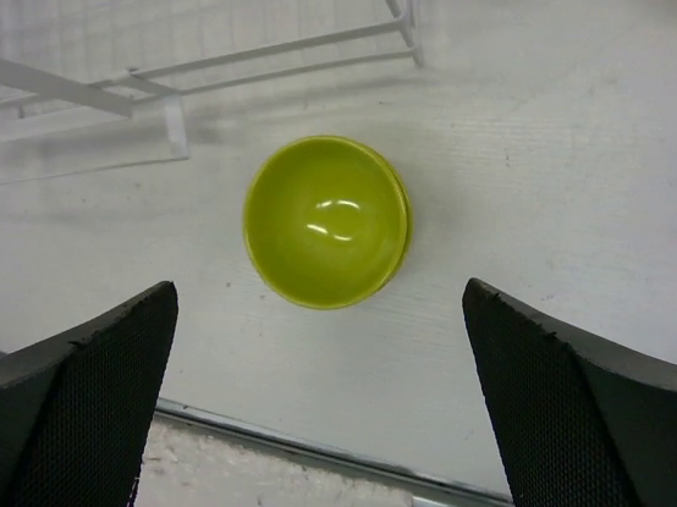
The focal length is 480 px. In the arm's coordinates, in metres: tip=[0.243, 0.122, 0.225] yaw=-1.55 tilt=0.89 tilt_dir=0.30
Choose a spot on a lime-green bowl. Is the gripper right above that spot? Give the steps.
Lime-green bowl: at (325, 220)
Spot straight below the gripper: (402, 243)
Error right in the image ≈ -0.064 m
Error up in the image ≈ 0.013 m
Image right, in the arm's axes = (cos(yaw), sin(yaw)) = (cos(-1.55), sin(-1.55)) = (0.021, -1.000)
Image up, in the arm's axes = (-sin(yaw), cos(yaw)) = (1.000, 0.021)
Move = error right · image right + error up · image up = -0.064 · (0.021, -1.000) + 0.013 · (1.000, 0.021) = (0.012, 0.064) m
Target = tip + move = (0.243, 0.122) + (0.012, 0.064) = (0.255, 0.186) m
Distance to move = √(0.012² + 0.064²) = 0.065 m
Lined up (within 0.02 m)? 0.065 ≥ 0.02, so no
